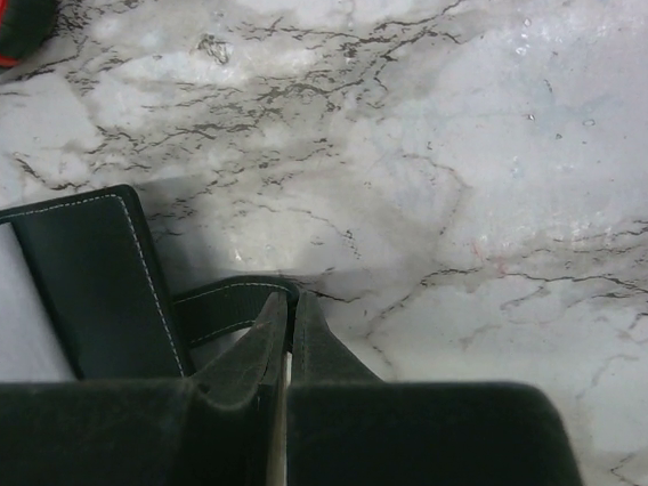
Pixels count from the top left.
Given the point at (630, 272) and the point at (406, 351), return the one closer to the camera.
=> Of the point at (630, 272) and the point at (406, 351), the lower depth value goes to the point at (630, 272).
Who is nearer to the camera, the point at (251, 39) or the point at (111, 159)?
=> The nearer to the camera, of the point at (251, 39) and the point at (111, 159), is the point at (251, 39).
depth of the point at (220, 219)
No need to be exact.
=> The camera depth at the point at (220, 219) is 16 cm.
depth from camera for the point at (131, 113)
No need to be exact.
=> The camera sees the point at (131, 113) at a depth of 15 cm.
Estimate the distance between the camera and the point at (288, 163). No need to be exact.
=> The distance from the camera to the point at (288, 163) is 15 cm.
